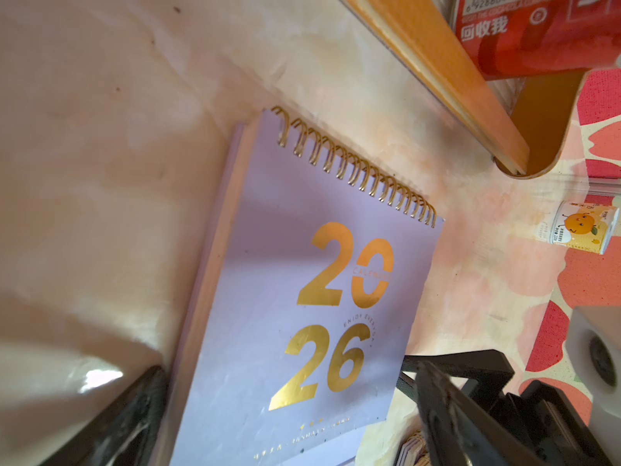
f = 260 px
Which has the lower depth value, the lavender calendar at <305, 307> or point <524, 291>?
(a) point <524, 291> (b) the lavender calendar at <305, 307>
(b)
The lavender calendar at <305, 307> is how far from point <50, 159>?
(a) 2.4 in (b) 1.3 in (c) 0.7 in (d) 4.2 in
(d)
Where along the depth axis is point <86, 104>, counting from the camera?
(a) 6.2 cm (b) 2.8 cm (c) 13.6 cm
(a)
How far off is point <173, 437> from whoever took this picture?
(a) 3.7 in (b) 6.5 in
(a)
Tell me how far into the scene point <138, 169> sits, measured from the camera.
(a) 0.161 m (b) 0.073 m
(b)
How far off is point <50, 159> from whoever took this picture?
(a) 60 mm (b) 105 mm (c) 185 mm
(a)
